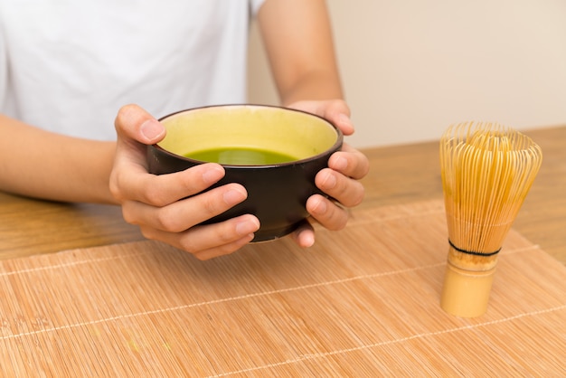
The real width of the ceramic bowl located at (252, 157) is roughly 9.8 centimeters.
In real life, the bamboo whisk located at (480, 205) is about 11.3 centimeters long.
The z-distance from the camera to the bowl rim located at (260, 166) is 58.2 centimeters.
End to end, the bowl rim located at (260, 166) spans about 11.4 centimeters.
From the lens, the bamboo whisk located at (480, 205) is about 60.2 centimeters away.
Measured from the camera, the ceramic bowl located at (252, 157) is 66.7 centimeters away.
